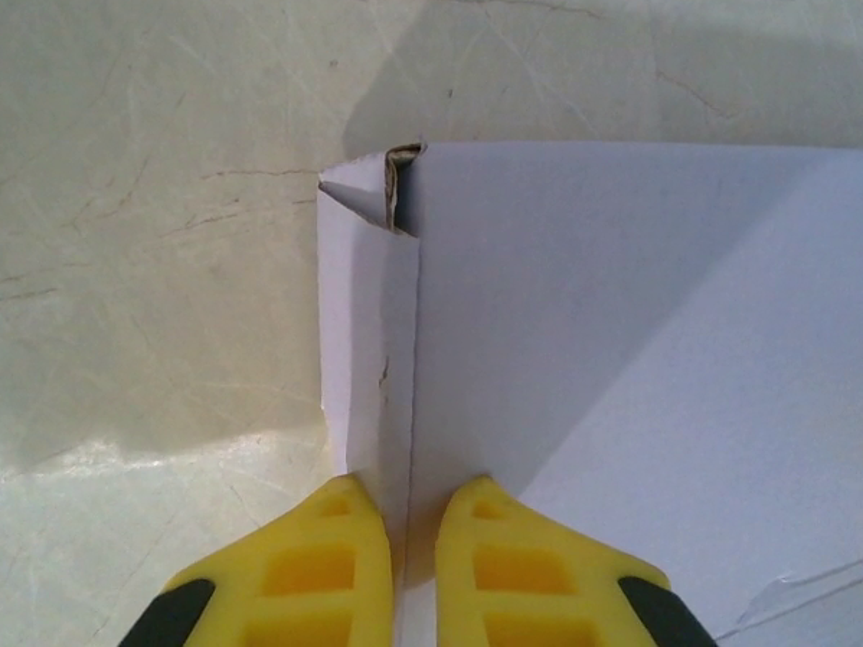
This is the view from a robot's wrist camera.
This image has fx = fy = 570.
distance gripper fingertips→the paper box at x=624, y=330 in cm? Return JSON.
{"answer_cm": 4.8}
